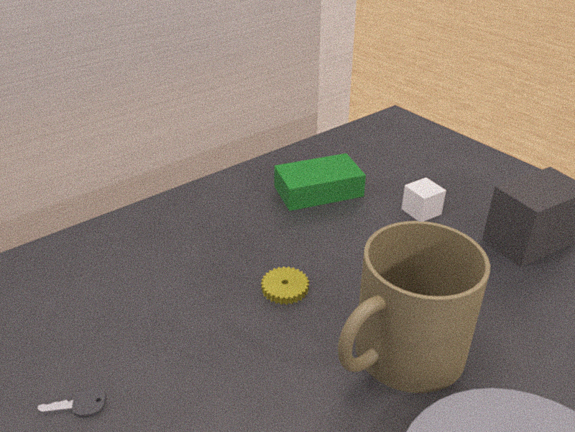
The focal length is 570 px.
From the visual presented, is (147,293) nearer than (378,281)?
No

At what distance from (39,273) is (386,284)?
34.0cm

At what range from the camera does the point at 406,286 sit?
0.484 meters

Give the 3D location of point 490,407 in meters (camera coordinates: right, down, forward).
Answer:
(0.143, 0.135, 0.404)

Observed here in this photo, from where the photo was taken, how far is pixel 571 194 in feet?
1.758

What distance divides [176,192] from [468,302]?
381 millimetres

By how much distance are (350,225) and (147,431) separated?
29.8 cm

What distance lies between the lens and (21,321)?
49.2cm

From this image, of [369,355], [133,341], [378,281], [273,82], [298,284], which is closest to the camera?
[378,281]

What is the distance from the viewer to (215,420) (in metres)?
0.412

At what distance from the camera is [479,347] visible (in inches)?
18.44

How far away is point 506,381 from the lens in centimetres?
44.0

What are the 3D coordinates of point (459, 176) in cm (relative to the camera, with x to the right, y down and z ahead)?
(20.7, -4.7, 68.9)

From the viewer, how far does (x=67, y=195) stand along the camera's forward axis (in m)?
0.797

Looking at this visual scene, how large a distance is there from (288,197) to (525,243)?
24.2cm

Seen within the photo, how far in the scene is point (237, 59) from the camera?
87.3cm

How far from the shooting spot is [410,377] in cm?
42.3

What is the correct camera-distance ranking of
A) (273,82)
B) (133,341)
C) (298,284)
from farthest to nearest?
1. (273,82)
2. (298,284)
3. (133,341)

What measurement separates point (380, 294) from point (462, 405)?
0.323ft

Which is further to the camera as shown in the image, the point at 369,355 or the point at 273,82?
the point at 273,82

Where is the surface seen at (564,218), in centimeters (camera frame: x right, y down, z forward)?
(26.3, 0.2, 54.4)

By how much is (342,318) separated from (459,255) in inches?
4.56
